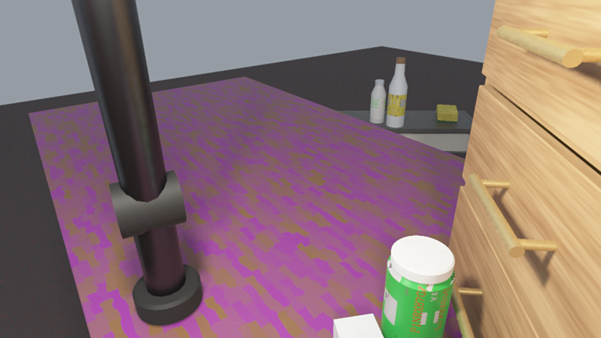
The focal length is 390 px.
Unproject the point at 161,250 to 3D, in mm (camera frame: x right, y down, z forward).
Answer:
(-168, 99, 470)

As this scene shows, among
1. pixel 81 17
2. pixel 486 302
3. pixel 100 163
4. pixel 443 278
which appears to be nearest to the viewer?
pixel 81 17

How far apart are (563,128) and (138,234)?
0.43 meters

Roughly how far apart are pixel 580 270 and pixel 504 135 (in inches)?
6.69

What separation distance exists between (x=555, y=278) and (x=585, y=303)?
0.122ft

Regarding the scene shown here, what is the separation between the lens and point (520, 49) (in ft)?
1.19

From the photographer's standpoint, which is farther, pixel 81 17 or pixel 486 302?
pixel 486 302

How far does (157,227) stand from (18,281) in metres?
1.43

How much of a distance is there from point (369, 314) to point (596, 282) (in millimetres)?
253

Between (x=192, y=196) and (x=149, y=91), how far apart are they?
1.432 feet

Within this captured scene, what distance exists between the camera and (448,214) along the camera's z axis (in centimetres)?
71.8

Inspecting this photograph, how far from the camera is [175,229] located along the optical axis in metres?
0.48

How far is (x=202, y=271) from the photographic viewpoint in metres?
0.59

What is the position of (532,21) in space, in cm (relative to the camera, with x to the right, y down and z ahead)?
(20.4, -13.0, 34.1)

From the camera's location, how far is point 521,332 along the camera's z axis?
33.9cm

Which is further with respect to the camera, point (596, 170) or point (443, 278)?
point (596, 170)

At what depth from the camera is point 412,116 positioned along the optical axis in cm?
144.8

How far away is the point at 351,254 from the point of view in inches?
24.46

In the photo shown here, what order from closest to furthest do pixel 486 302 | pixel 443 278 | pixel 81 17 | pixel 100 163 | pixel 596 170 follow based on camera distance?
1. pixel 81 17
2. pixel 443 278
3. pixel 486 302
4. pixel 596 170
5. pixel 100 163

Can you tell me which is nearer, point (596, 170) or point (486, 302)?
point (486, 302)

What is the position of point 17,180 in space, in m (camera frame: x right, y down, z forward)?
(-1.642, 0.068, 2.243)

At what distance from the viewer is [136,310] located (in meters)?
0.51

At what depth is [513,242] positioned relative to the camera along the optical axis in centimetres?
28.9
